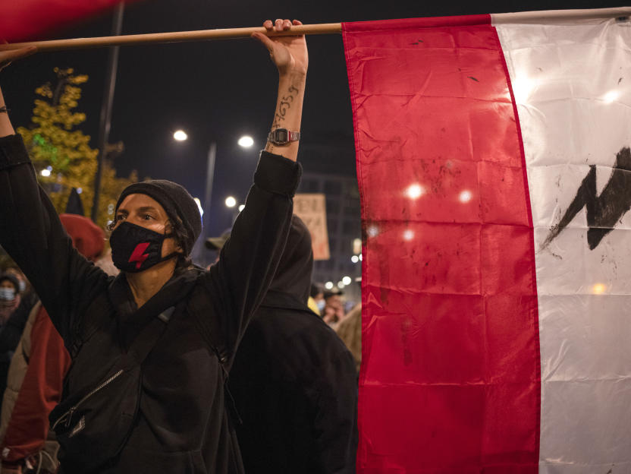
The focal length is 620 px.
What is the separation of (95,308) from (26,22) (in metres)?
1.46

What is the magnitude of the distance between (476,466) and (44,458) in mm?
2675

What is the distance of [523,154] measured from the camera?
2.78 m

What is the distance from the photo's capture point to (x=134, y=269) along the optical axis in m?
2.41

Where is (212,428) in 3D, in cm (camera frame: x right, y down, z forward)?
(-37, 69, 224)

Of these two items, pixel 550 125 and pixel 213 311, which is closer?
pixel 213 311

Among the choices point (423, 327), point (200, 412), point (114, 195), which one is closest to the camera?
point (200, 412)

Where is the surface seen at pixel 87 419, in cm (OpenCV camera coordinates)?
(-77, 62, 210)

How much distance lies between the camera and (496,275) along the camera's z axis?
8.69 ft

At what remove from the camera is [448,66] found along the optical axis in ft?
9.43

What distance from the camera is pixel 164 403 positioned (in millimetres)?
2153

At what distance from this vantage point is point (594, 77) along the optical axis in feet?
9.44

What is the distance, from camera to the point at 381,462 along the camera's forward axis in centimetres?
244

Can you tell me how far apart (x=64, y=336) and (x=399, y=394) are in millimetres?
1325

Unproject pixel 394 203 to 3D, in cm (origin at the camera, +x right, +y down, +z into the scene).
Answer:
(34, -14, 266)

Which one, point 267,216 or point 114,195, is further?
point 114,195

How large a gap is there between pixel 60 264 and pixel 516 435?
6.46 feet

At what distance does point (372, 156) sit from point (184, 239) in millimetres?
888

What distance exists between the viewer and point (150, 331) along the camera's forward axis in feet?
7.46

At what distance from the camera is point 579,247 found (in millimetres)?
2701

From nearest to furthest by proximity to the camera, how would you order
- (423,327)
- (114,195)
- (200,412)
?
1. (200,412)
2. (423,327)
3. (114,195)

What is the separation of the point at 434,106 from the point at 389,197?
19.2 inches
